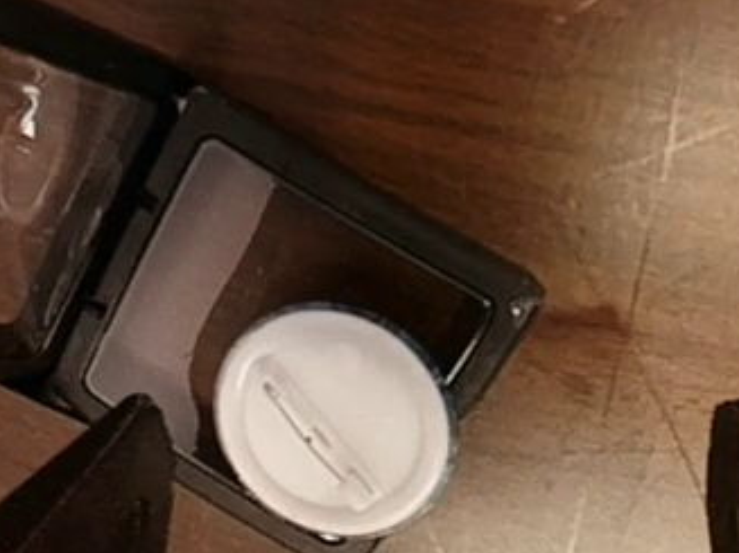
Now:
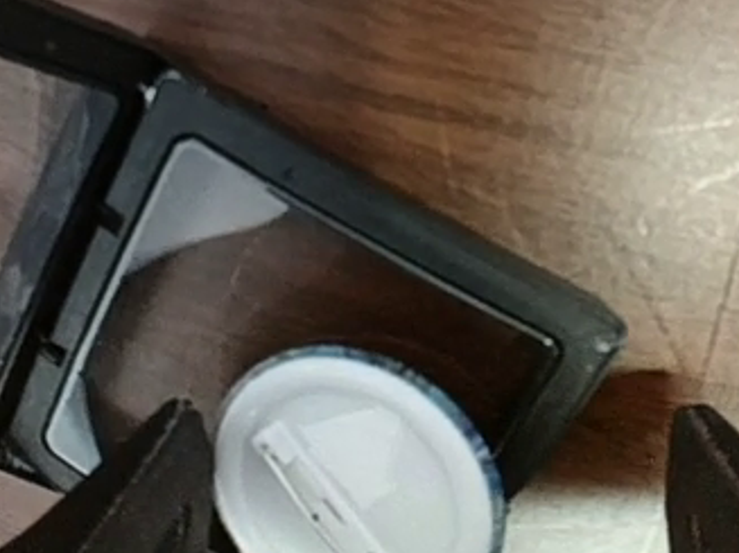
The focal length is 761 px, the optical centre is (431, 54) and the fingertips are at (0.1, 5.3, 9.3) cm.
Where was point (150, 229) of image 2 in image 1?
[178, 209]
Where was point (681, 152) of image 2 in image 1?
[602, 146]
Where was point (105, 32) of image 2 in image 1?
[151, 57]
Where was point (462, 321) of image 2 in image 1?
[423, 283]
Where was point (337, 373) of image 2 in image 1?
[326, 323]
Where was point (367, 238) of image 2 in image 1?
[350, 218]
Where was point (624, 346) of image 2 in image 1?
[550, 303]
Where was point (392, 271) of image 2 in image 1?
[369, 244]
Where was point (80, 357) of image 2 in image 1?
[118, 313]
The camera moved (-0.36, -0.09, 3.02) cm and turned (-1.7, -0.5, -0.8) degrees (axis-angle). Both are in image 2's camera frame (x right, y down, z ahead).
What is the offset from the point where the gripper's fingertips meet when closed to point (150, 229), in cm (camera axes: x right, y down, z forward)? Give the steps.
In image 1: (178, 209)
Lens distortion: significant, but it mostly cancels in the depth
With the camera's turn undone = (178, 209) rotated by (1.7, 0.5, 0.8) degrees = (185, 182)
Disparity in y = 182 - 229 = -47 px
Pixels from centre = 182 - 54 = 128 px
Depth = (focal length * move down - pixels from centre * move ahead) / disparity = (761 * (-0.09) - 128 * 3.02) / (-47) = (-68.49 - 386.56) / (-47) = -455.05 / (-47) = 9.7 cm
Right of the camera: about -3.8 cm
Down from the camera: about 2.4 cm
From the fingertips = (right, down, depth) - fingertips = (-3.8, 2.4, 9.7) - (0.1, 5.3, 9.3) = (-3.9, -2.9, 0.4) cm
If I closed now, would that point be between the fingertips? no
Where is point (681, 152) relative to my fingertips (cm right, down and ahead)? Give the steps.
In image 1: (602, 146)
Lens distortion: small
With the camera's turn undone = (602, 146) rotated by (1.7, 0.5, 0.8) degrees = (607, 126)
Disparity in x = 607 - 681 = -74 px
Pixels from centre = 607 - 431 = 176 px
Depth = (focal length * move right - pixels from centre * move ahead) / disparity = (761 * (-0.36) - 176 * 3.02) / (-74) = (-273.96 - 531.52) / (-74) = -805.48 / (-74) = 10.9 cm
Right of the camera: about 3.7 cm
Down from the camera: about 1.5 cm
From the fingertips = (right, down, depth) - fingertips = (3.7, 1.5, 10.9) - (0.1, 5.3, 9.3) = (3.6, -3.8, 1.6) cm
If I closed now, would that point be between the fingertips? no
